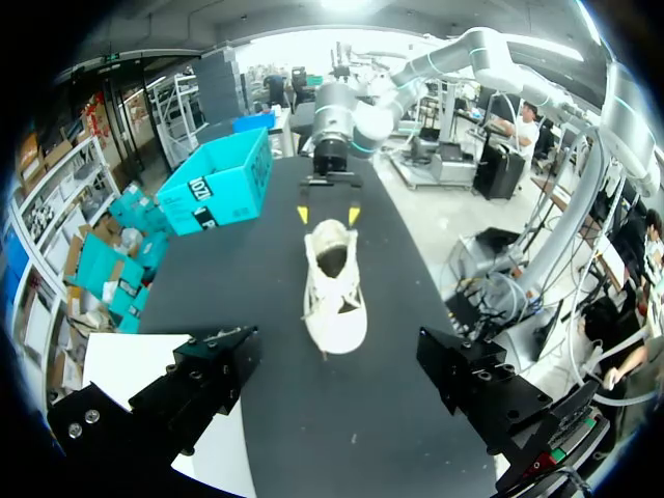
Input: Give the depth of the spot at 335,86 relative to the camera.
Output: 0.452 m.
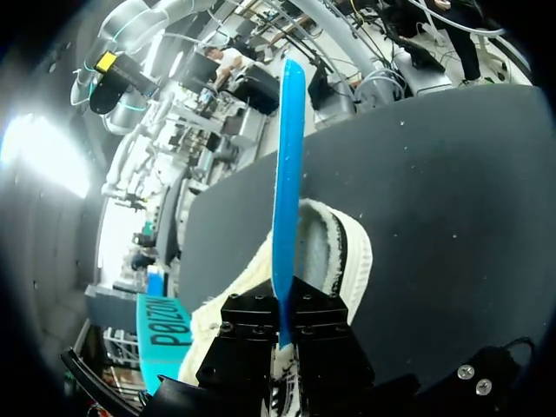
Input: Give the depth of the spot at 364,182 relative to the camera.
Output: 0.154 m.
